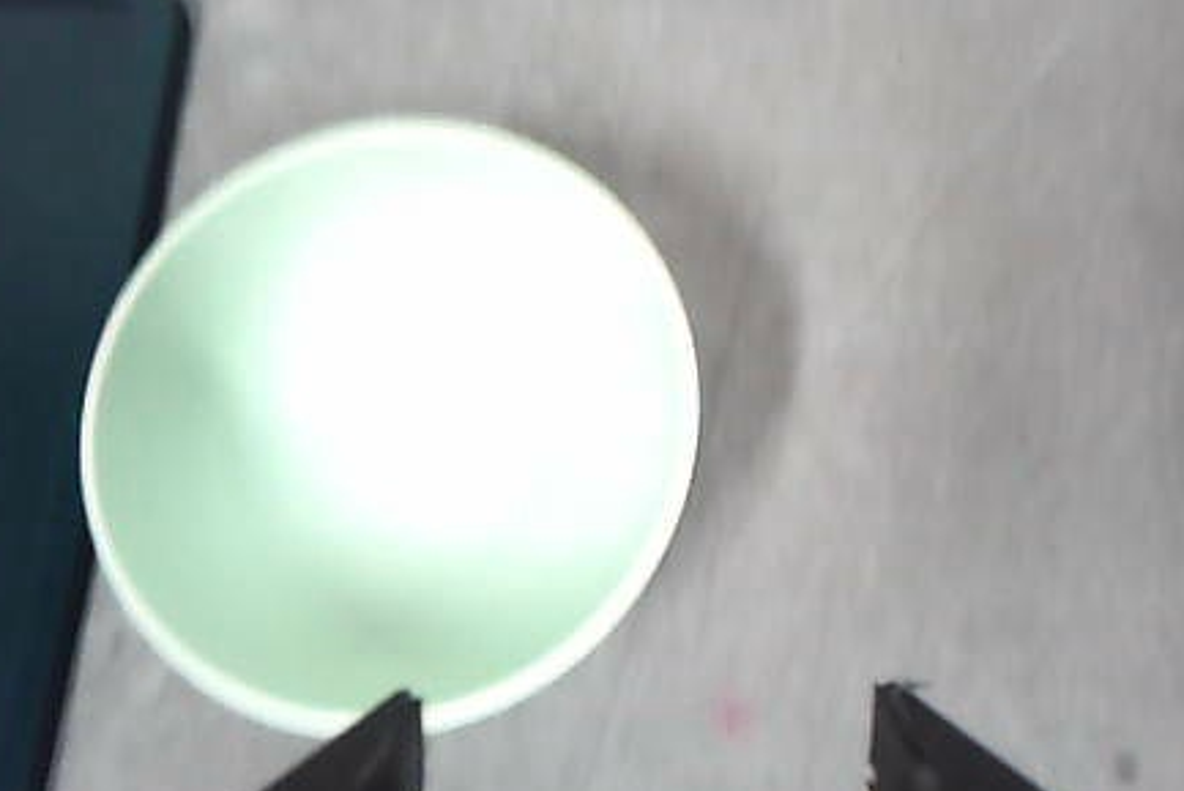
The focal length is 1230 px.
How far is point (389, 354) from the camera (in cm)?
32.8
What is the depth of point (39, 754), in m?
0.309
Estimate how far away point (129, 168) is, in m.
0.338
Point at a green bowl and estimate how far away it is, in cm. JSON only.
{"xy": [389, 406], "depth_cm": 32.5}
